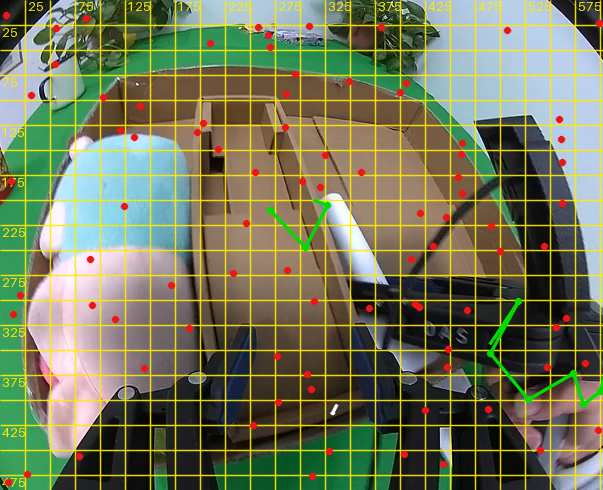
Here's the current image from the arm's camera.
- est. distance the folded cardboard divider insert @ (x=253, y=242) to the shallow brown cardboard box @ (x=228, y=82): 24 centimeters.
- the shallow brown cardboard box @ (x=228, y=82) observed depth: 26 centimeters.
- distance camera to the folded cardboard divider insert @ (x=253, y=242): 16 centimeters.
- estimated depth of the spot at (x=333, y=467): 14 centimeters.
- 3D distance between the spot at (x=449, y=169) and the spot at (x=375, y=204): 18 centimeters.
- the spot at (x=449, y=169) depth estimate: 33 centimeters.
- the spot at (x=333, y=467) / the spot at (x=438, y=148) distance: 44 centimeters.
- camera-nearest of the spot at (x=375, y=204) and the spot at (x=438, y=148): The spot at (x=375, y=204).
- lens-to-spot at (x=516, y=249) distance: 24 centimeters.
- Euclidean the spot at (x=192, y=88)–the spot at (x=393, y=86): 56 centimeters.
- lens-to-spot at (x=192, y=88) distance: 25 centimeters.
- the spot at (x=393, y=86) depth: 57 centimeters.
